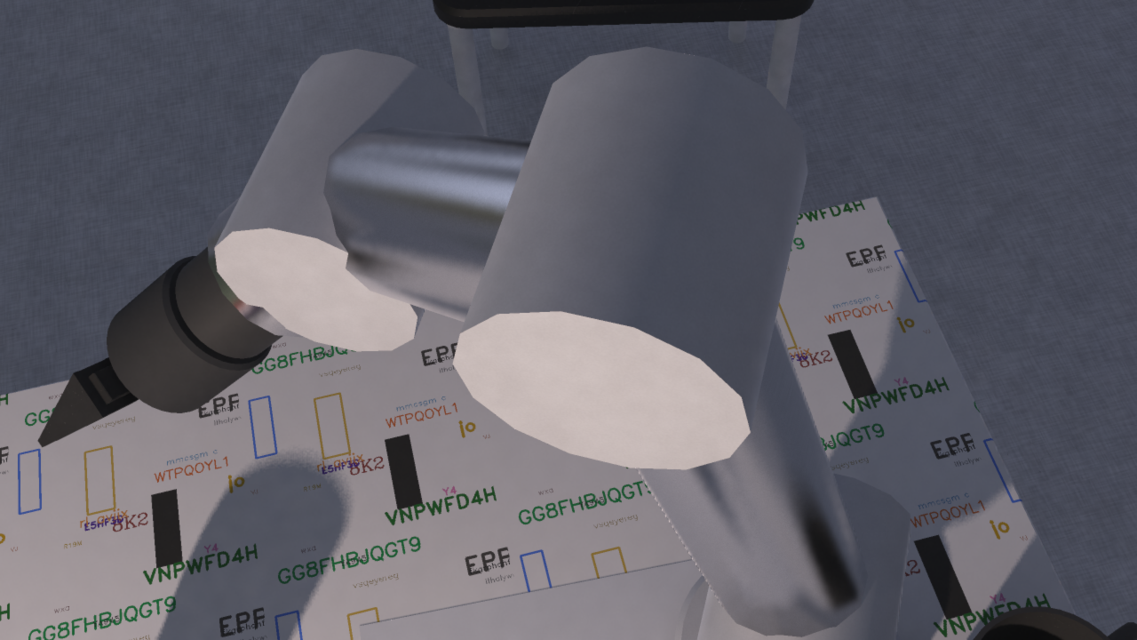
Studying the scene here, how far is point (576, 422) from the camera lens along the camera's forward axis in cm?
42.6

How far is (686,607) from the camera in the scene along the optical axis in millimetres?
750

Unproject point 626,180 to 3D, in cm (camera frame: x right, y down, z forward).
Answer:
(1.8, -4.4, 39.0)

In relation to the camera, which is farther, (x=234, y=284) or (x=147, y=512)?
(x=147, y=512)

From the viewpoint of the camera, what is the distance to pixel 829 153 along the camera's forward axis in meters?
1.848

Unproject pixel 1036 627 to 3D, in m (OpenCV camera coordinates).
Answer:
(0.262, 0.172, 0.693)

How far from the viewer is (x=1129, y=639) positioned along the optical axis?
0.677m

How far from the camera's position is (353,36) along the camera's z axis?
201.1 centimetres

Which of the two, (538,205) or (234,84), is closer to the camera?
(538,205)

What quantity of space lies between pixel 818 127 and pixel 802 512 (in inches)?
56.30

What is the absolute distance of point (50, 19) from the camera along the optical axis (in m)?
2.058

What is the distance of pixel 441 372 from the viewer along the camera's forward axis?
881 millimetres

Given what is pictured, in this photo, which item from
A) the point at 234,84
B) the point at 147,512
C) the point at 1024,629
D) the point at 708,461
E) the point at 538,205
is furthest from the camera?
the point at 234,84

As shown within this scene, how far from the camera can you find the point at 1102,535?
1522 millimetres

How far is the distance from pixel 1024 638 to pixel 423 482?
1.278ft

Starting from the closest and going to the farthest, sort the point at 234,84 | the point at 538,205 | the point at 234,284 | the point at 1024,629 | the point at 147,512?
the point at 538,205
the point at 234,284
the point at 1024,629
the point at 147,512
the point at 234,84

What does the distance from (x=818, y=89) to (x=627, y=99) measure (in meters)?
1.577

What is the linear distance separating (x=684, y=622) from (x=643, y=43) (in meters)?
1.385

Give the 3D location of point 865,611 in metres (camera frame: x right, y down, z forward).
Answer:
(0.149, 0.146, 0.618)

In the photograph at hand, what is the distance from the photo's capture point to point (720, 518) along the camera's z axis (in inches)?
19.91

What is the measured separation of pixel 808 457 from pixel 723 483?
49mm

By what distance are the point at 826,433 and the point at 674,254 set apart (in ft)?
1.636

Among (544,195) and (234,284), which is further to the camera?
(234,284)
